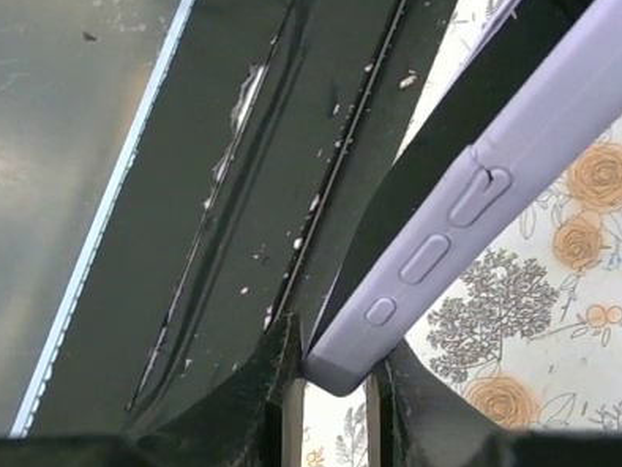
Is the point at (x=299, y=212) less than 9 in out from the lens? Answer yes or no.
no
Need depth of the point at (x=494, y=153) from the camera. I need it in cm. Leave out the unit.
8.5
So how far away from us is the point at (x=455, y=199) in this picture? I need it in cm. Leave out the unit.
9.1
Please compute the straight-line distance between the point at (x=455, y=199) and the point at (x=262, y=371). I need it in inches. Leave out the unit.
1.7
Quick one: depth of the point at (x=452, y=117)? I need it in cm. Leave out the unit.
9.7
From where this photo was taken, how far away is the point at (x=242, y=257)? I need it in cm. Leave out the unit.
37.9
